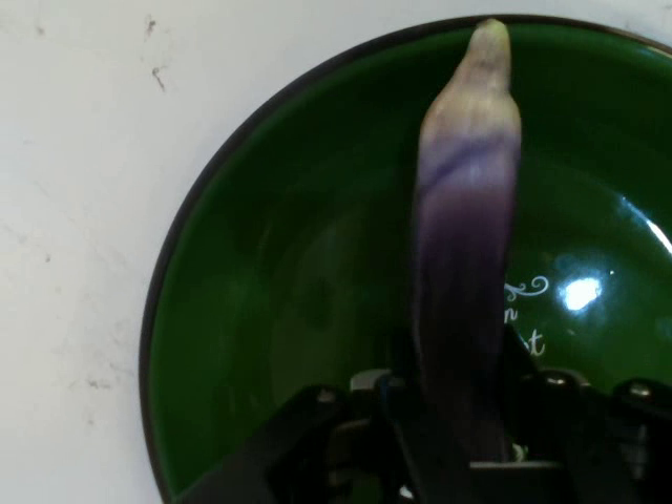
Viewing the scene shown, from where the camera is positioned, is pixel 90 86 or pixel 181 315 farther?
pixel 90 86

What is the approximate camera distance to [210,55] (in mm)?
242

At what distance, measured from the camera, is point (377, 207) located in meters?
0.225

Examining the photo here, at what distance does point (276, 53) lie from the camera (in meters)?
0.237

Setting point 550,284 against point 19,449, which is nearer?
point 550,284

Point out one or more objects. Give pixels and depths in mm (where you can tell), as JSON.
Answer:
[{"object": "eggplant", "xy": [467, 242]}, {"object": "green plate", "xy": [263, 264], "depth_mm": 227}]

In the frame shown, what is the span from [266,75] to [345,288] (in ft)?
0.280

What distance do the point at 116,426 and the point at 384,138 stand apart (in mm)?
151

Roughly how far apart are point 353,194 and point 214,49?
0.078 metres

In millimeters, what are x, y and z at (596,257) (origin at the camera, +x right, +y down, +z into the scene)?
(87, 2, 214)

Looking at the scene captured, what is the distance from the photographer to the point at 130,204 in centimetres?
24.7

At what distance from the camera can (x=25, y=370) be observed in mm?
255

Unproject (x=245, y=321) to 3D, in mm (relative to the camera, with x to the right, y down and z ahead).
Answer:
(-33, 25, 228)

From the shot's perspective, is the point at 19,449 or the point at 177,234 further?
the point at 19,449

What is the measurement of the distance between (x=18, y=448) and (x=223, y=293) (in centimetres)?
11.2

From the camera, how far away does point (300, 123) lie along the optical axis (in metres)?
0.208

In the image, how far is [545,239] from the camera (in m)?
0.216

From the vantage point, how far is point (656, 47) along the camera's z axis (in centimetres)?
19.0
